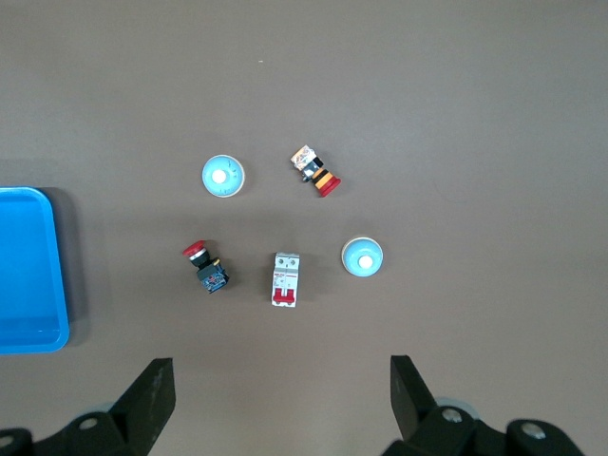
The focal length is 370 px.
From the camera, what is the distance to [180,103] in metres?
0.551

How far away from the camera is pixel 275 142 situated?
22.07 inches

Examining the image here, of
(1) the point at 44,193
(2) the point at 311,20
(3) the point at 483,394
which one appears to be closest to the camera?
(2) the point at 311,20

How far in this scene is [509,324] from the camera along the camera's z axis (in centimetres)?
60.8

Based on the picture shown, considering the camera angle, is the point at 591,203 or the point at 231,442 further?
the point at 231,442

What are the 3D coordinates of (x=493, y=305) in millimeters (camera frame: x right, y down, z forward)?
(309, 125, 603)

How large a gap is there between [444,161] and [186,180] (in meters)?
0.399

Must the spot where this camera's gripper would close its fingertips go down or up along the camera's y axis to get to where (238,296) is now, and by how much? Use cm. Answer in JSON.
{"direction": "down", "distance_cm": 5.0}

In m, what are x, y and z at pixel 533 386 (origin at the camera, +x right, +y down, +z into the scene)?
(0.390, 0.269, 0.625)

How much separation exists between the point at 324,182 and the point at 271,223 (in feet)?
0.355

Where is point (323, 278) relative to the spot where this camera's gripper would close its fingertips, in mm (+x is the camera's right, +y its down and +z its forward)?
(39, 20, 431)

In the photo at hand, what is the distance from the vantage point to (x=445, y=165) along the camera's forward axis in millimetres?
568

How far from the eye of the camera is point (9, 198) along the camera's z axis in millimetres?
563

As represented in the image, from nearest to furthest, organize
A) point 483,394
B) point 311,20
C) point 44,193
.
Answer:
point 311,20, point 44,193, point 483,394

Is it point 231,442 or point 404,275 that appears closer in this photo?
point 404,275

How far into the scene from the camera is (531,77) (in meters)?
0.547

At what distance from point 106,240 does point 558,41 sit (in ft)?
2.470

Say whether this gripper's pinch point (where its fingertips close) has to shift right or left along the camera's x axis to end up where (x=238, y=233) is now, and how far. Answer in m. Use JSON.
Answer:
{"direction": "left", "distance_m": 0.095}

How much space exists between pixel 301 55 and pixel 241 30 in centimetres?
9.4

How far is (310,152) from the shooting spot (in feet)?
1.767

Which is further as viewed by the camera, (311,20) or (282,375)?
(282,375)

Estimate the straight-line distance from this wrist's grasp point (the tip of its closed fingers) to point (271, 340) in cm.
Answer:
46.5

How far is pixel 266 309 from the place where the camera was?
1.974ft

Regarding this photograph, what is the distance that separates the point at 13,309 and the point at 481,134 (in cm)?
79.7

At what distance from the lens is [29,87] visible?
545 millimetres

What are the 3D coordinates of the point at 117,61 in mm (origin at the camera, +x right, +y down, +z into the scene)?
(-280, -250, 541)

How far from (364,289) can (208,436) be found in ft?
1.234
